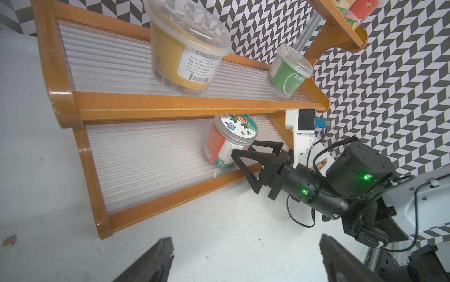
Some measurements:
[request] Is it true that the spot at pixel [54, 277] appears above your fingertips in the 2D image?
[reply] no
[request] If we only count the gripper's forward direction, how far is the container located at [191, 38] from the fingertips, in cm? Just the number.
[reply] 10.2
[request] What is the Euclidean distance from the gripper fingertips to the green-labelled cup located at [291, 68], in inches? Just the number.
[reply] 10.9
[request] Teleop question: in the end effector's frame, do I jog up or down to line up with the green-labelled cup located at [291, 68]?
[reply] up
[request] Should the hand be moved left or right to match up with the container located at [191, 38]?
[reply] left
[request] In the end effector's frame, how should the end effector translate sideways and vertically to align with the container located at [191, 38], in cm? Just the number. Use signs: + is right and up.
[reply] (-4.0, 10.7)
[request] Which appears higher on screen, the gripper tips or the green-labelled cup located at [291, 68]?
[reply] the green-labelled cup located at [291, 68]
